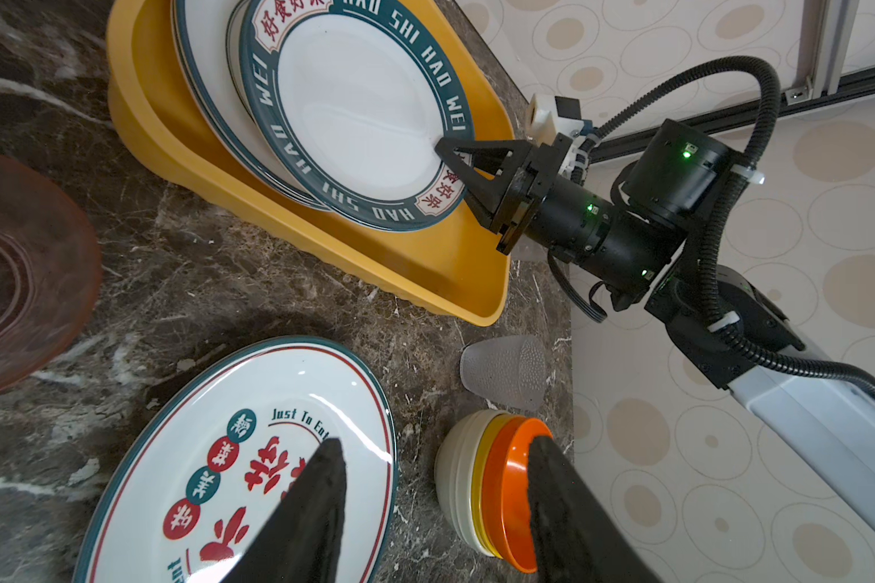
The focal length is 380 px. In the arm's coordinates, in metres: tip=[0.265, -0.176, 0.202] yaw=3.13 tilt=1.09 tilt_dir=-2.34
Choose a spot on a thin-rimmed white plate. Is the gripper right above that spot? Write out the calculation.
Thin-rimmed white plate: at (202, 478)
Where the gripper would land: (144, 398)
Error right in the image: about 0.034 m
Error up in the image: about -0.044 m
Image right, in the arm's axes = (cos(yaw), sin(yaw)) = (cos(3.13), sin(3.13)) = (-1.000, 0.012)
Image up, in the arm's axes = (-sin(yaw), cos(yaw)) = (-0.012, -1.000)
Move = error right * image right + error up * image up = 0.034 * (-1.000, 0.012) + (-0.044) * (-0.012, -1.000) = (-0.033, 0.044) m
New position = tip + move = (0.265, -0.176) + (-0.033, 0.044) = (0.232, -0.132) m
Length of the move = sqrt((-0.033)^2 + 0.044^2) = 0.055 m
Lined up (within 0.02 m)? 0.055 >= 0.02, so no
